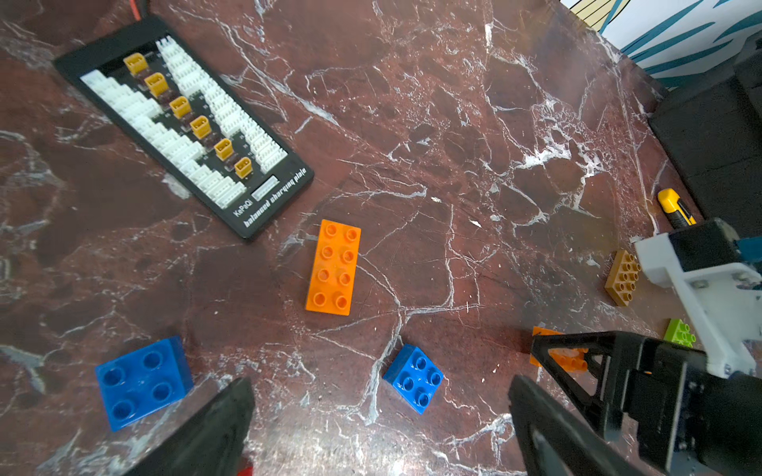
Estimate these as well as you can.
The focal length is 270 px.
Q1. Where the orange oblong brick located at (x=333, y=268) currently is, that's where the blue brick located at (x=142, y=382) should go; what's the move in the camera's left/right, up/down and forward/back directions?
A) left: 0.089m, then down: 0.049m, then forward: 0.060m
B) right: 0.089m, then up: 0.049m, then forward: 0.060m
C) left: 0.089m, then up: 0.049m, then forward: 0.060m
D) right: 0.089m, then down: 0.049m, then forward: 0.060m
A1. B) right: 0.089m, then up: 0.049m, then forward: 0.060m

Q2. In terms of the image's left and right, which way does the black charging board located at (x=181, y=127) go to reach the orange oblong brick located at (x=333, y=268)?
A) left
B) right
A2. B) right

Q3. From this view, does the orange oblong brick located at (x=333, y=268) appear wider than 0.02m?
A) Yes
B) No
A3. A) Yes

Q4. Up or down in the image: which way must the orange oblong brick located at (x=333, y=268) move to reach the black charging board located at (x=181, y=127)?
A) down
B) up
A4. B) up

